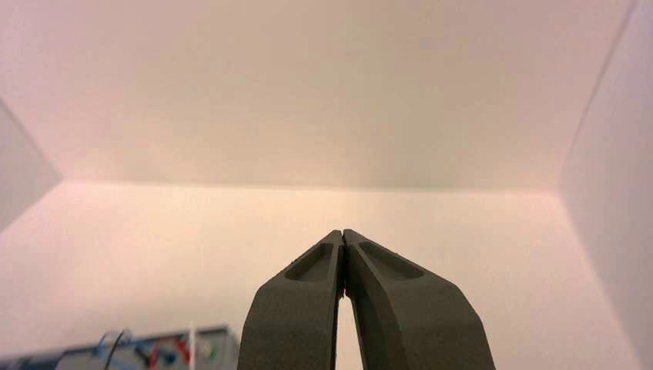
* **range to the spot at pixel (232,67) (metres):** 0.52
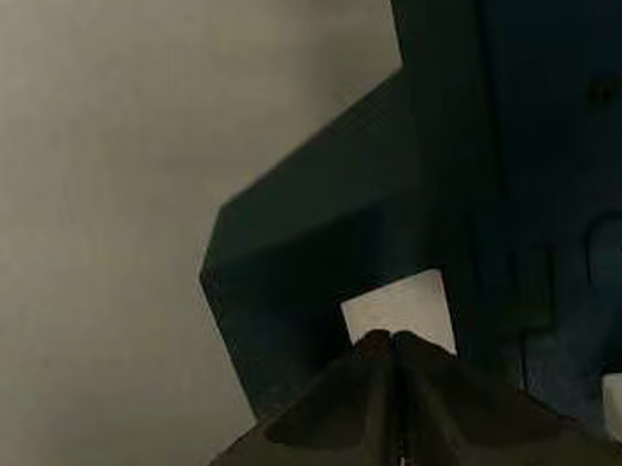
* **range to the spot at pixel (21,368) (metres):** 0.25
